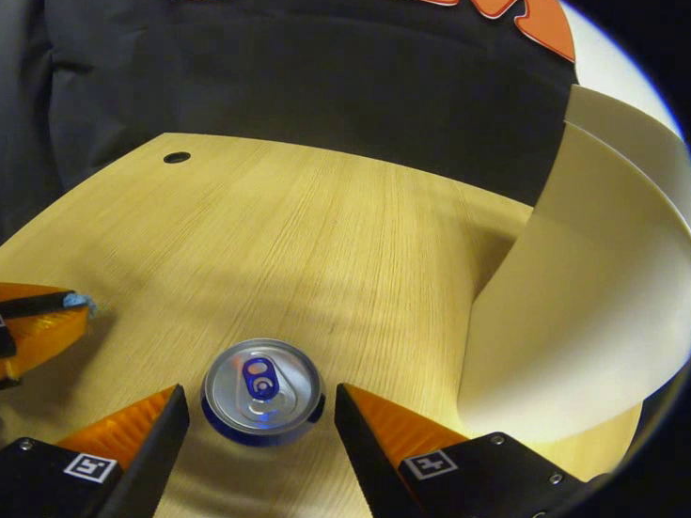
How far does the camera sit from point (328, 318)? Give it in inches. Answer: I'd estimate 10.4 in.
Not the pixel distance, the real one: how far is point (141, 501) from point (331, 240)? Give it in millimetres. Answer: I'd say 320 mm.
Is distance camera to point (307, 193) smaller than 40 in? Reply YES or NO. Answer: YES
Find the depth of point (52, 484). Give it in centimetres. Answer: Looks like 2.8 cm.
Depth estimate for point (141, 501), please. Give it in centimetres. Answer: About 5.1 cm from the camera.
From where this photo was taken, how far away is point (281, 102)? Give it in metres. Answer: It's roughly 0.503 m from the lens.
